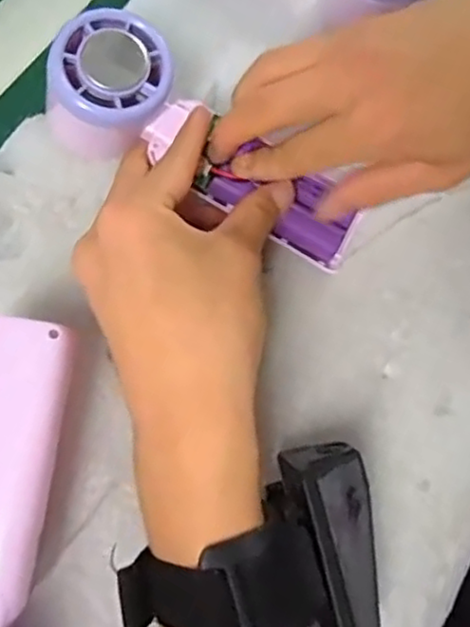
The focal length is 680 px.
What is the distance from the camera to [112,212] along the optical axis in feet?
0.84

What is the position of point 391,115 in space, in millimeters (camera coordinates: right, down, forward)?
(57, -73, 249)

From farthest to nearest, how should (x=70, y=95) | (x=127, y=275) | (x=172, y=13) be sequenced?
(x=172, y=13)
(x=70, y=95)
(x=127, y=275)

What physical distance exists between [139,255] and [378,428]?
0.440 feet

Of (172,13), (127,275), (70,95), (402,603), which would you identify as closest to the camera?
(127,275)

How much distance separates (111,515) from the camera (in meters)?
0.30

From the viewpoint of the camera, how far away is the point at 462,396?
1.054 feet

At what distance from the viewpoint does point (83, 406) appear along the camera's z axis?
0.31m

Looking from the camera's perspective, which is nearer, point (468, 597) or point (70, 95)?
point (70, 95)

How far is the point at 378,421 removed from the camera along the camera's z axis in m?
0.32

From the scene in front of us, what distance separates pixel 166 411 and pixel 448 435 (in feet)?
0.45

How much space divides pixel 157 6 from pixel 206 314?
207 mm

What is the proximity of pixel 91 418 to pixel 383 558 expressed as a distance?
0.13 m

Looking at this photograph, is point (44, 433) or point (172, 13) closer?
point (44, 433)

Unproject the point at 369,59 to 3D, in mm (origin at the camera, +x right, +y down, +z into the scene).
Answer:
(50, -95, 248)

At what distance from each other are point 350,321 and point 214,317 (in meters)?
0.09

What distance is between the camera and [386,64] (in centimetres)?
24.5

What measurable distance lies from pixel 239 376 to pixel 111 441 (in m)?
0.08

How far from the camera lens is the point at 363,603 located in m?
0.28

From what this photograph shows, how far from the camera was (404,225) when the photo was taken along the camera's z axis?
0.34m

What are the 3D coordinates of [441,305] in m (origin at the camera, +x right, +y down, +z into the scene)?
(0.093, -0.006, 0.327)

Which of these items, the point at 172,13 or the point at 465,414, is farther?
the point at 172,13

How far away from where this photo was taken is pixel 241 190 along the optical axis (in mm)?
316
